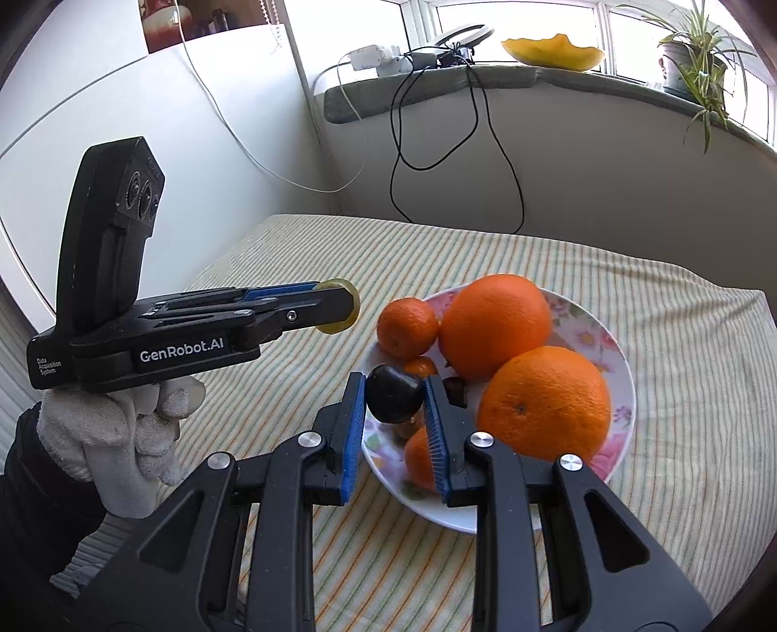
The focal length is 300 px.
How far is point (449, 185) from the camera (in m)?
0.522
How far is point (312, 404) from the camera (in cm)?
21.4
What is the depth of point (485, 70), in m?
0.342
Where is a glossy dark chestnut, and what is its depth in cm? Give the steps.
Pixel: (394, 399)
Edges: (380, 422), (403, 371)
Span in pixels = √((403 − 380)² + (422 − 371)²) = 56 px
Actual span ≈ 2.3 cm
Distance = focal length × actual span / span in pixels = 300 × 2.3 / 56 = 12.3 cm
